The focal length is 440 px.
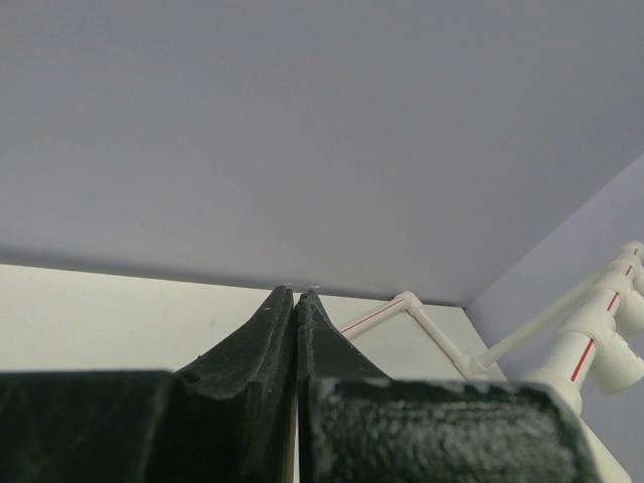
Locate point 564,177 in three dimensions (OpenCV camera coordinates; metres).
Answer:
(0.449, -0.118, 0.816)

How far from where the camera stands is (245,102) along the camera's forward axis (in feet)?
1.621

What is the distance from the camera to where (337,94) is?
52.4cm

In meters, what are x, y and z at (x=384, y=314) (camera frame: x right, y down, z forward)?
(0.122, 0.142, 0.852)

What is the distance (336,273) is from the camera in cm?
80.0

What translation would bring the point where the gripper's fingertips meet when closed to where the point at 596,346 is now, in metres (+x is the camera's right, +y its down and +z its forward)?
(0.199, 0.055, 0.155)

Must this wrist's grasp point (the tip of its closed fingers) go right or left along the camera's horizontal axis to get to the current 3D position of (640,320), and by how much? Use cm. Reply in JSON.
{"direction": "right", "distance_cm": 31.7}

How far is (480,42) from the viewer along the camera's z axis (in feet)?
1.767

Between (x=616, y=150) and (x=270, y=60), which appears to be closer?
(x=270, y=60)

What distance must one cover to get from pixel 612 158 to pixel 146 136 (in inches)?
31.98

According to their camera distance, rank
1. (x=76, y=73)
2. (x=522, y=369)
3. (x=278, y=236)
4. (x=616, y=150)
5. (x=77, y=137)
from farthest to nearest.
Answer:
1. (x=522, y=369)
2. (x=616, y=150)
3. (x=278, y=236)
4. (x=77, y=137)
5. (x=76, y=73)

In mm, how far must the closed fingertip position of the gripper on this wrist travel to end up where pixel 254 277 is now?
594

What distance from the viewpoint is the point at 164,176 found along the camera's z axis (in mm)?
531

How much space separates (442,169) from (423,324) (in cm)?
36.4

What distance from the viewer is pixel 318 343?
0.092m

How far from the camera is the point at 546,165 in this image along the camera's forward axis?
2.527 feet

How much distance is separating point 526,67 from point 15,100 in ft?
1.996

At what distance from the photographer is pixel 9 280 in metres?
0.511

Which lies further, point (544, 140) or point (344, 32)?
point (544, 140)

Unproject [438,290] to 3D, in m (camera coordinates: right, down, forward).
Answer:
(0.259, 0.109, 0.978)

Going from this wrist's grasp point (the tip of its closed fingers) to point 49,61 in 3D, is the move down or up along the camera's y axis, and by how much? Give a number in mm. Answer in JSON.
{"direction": "up", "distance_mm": 186}

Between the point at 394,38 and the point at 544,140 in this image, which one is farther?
the point at 544,140

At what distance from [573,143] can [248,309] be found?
2.011 feet

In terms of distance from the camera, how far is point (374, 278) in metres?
0.858

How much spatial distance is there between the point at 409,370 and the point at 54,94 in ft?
2.232

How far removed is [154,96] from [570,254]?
34.00 inches

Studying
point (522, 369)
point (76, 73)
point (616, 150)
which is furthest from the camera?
point (522, 369)
